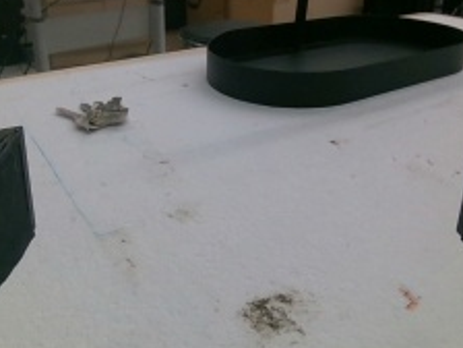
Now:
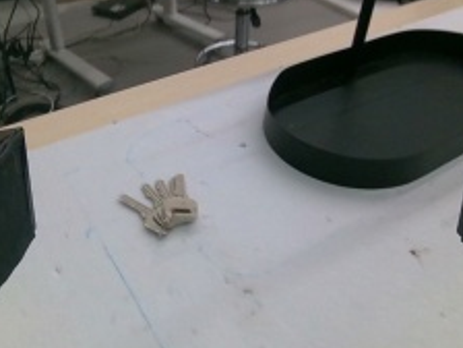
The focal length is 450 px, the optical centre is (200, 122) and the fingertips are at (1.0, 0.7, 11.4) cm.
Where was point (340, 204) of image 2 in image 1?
[269, 115]
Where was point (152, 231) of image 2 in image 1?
[81, 128]
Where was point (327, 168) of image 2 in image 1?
[260, 89]
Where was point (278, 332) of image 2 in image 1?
[187, 185]
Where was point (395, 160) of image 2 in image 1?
[325, 73]
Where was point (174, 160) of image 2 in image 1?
[116, 92]
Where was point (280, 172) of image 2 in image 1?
[215, 99]
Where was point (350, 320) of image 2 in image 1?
[261, 178]
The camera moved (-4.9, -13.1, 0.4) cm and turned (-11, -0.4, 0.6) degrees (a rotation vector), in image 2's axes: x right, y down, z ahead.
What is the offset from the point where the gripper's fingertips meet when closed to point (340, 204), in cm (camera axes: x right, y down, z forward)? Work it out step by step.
Same point in image 1: (269, 115)
Lens distortion: small
Corrected for the turn = (269, 115) rotated by (11, 0.4, -0.6) degrees = (273, 26)
Shift in y = 26 − 204 = -178 px
Pixels from centre = 26 − 122 = -96 px
Depth = (focal length × move down − pixels from centre × move ahead) ÷ shift = (450 × (-13.1) − (-96) × 0.4) ÷ (-178) = (-5895 − (-38.4)) ÷ (-178) = -5856.6 ÷ (-178) = 32.9 cm
Right of the camera = (x − centre x) × depth ÷ focal length = (340 − 200) × 32.9 ÷ 450 = 10.2 cm
Down from the camera = (y − centre y) × depth ÷ focal length = (204 − 122) × 32.9 ÷ 450 = 6.0 cm
From the fingertips = (right, down, depth) − fingertips = (10.2, 6.0, 32.9) − (1.0, 0.7, 11.4) = (9.2, 5.3, 21.5) cm
Would the fingertips close on that exact spot? no
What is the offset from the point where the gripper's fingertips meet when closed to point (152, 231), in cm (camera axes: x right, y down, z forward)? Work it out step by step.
Same point in image 1: (81, 128)
Lens distortion: small
Corrected for the turn = (81, 128) rotated by (11, 0.4, -0.6) degrees = (82, 42)
Shift in y = 42 − 231 = -189 px
Pixels from centre = 42 − 122 = -80 px
Depth = (focal length × move down − pixels from centre × move ahead) ÷ shift = (450 × (-13.1) − (-80) × 0.4) ÷ (-189) = (-5895 − (-32)) ÷ (-189) = -5863 ÷ (-189) = 31.0 cm
Right of the camera = (x − centre x) × depth ÷ focal length = (152 − 200) × 31.0 ÷ 450 = -3.3 cm
Down from the camera = (y − centre y) × depth ÷ focal length = (231 − 122) × 31.0 ÷ 450 = 7.5 cm
From the fingertips = (right, down, depth) − fingertips = (-3.3, 7.5, 31.0) − (1.0, 0.7, 11.4) = (-4.3, 6.8, 19.6) cm
Would the fingertips close on that exact spot? no
